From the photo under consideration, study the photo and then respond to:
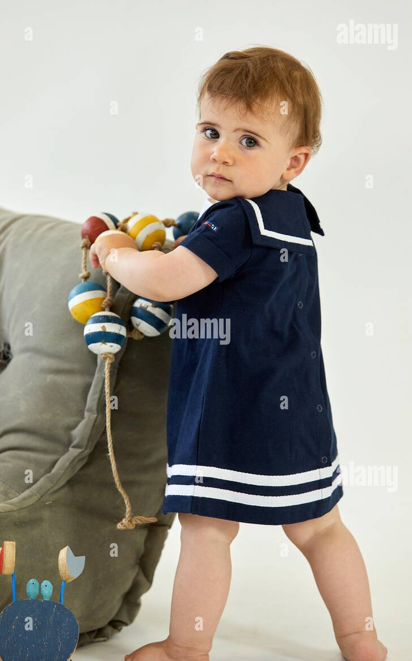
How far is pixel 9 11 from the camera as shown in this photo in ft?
8.95

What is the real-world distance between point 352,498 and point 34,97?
4.86 feet

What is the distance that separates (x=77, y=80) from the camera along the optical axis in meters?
2.64

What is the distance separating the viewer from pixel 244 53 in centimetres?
145

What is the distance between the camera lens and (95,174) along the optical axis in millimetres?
2654

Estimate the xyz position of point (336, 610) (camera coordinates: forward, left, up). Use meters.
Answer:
(1.49, -0.22, -0.46)

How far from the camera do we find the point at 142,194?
2591mm

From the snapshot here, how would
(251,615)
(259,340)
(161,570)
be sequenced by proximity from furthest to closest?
(161,570) > (251,615) > (259,340)

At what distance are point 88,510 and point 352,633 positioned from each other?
48 centimetres

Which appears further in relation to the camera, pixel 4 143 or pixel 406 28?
pixel 4 143

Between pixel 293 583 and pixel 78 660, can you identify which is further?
pixel 293 583

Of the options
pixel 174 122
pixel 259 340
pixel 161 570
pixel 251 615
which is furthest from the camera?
pixel 174 122

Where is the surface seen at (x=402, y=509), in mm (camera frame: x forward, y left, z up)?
(2296, -498, -455)

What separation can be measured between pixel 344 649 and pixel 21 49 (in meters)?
2.02

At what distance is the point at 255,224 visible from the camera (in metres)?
1.39

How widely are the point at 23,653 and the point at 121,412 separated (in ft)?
1.48

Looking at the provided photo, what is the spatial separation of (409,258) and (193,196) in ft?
2.00

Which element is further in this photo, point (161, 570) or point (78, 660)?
point (161, 570)

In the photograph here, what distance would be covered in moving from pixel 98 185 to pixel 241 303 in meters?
1.35

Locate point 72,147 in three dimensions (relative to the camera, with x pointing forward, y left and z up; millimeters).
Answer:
(2670, 390, 536)

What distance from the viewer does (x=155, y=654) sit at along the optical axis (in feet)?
4.62

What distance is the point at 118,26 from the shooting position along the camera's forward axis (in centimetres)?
260

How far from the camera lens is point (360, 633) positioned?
1.47 m
